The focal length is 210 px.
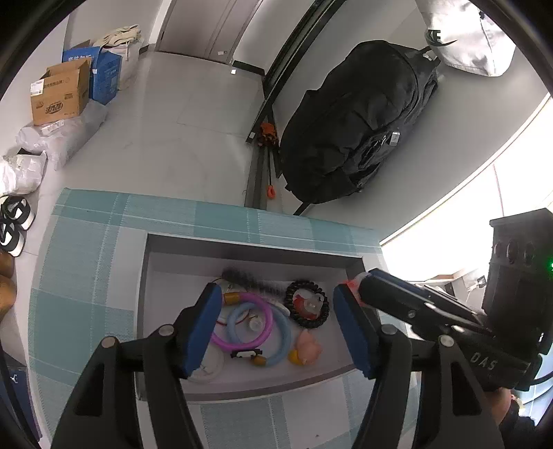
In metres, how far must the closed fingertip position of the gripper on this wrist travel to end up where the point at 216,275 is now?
0.06

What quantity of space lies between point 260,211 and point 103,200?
0.17 m

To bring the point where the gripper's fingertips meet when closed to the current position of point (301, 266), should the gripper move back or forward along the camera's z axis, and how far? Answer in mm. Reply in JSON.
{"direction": "forward", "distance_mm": 50}

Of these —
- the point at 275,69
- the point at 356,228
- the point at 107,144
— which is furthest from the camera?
the point at 275,69

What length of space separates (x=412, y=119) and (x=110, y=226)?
1.609 ft

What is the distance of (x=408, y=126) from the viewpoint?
31.7 cm

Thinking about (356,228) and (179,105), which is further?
(179,105)

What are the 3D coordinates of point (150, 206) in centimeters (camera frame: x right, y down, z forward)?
(-12.1, -2.9, 17.8)

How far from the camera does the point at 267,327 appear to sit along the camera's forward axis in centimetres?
14.9

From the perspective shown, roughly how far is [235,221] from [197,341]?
0.16 meters

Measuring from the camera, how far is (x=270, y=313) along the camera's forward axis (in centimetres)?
15.8

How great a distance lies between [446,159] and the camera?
0.913 ft

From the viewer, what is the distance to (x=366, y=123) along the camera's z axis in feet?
1.05

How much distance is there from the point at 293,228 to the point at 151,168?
2.250 ft

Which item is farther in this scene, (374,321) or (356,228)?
(356,228)

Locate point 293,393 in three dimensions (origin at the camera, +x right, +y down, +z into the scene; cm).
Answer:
(1.5, 13.8, 14.9)

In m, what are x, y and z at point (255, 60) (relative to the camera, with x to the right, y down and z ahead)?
(-0.205, -1.761, 1.593)

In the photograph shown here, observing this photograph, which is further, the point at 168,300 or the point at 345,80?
the point at 345,80

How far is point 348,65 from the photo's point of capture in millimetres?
332

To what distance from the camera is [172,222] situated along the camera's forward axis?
182 mm

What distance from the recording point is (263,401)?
136 millimetres

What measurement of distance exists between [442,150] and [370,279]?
35.2 cm

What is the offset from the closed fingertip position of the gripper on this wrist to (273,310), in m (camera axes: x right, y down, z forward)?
(-0.002, 0.029, 0.045)

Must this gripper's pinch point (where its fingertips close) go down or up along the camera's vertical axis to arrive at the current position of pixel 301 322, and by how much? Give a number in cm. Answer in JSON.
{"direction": "down", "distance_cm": 4.5}

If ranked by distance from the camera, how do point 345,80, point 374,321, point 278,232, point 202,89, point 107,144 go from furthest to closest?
point 202,89, point 107,144, point 345,80, point 278,232, point 374,321

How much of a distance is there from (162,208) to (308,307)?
6.76 inches

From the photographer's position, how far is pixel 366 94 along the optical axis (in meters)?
0.29
